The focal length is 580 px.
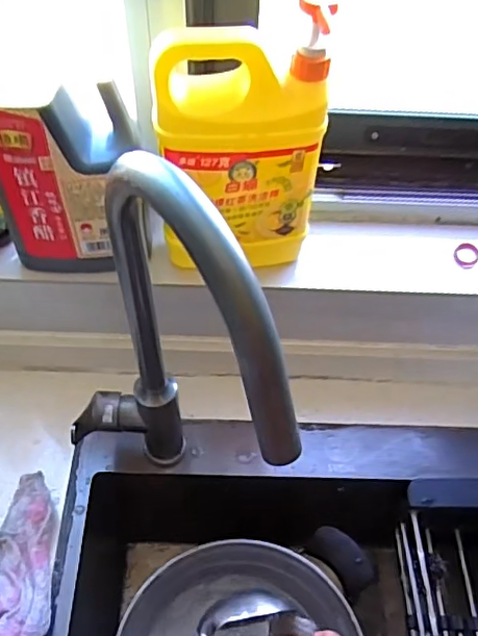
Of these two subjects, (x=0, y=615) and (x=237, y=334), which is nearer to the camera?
(x=237, y=334)

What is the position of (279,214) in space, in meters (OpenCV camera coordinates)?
(0.038, -0.096, 0.564)

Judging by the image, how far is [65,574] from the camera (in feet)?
1.791

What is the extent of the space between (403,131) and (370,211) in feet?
0.305

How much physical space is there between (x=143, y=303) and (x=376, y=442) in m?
0.347

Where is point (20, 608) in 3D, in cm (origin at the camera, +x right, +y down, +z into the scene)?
(-19.4, 25.8, 49.3)

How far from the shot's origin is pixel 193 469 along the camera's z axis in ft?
2.103

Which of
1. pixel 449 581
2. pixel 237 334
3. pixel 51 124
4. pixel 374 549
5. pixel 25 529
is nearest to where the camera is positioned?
pixel 237 334

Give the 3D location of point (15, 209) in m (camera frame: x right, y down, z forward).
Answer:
(-0.205, -0.098, 0.542)

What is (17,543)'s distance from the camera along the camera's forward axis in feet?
1.761

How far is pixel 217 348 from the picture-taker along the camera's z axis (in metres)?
0.691

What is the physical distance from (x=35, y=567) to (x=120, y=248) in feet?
1.081

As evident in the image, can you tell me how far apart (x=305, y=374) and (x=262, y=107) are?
329mm

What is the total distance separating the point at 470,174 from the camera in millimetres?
678

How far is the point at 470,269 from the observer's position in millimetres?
632

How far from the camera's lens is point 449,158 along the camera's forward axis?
2.245ft

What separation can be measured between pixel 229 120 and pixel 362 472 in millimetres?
388

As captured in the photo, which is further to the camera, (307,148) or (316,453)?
(316,453)

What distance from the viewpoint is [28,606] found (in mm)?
497

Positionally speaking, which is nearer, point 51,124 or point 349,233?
point 51,124

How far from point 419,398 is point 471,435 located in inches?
2.80

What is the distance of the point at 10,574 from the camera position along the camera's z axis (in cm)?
51.6

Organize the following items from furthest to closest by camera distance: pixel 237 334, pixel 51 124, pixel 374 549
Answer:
pixel 374 549 > pixel 51 124 > pixel 237 334
